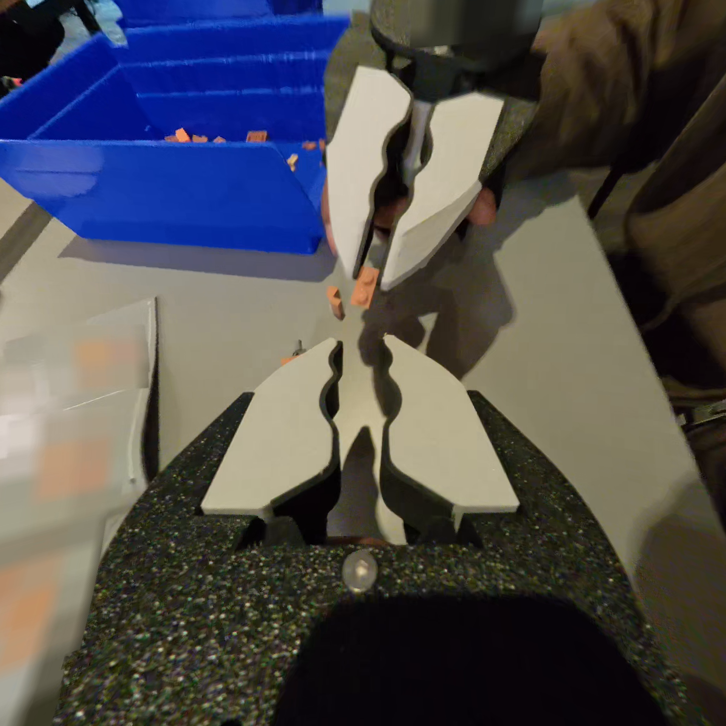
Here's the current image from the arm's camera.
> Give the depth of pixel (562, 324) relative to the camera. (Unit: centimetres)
It's 23 centimetres away.
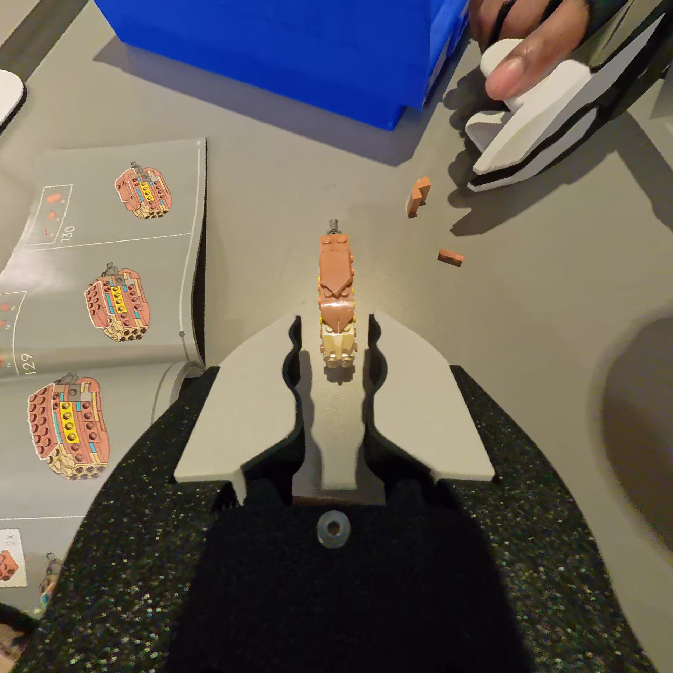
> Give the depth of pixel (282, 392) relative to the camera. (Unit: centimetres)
It's 8 centimetres away.
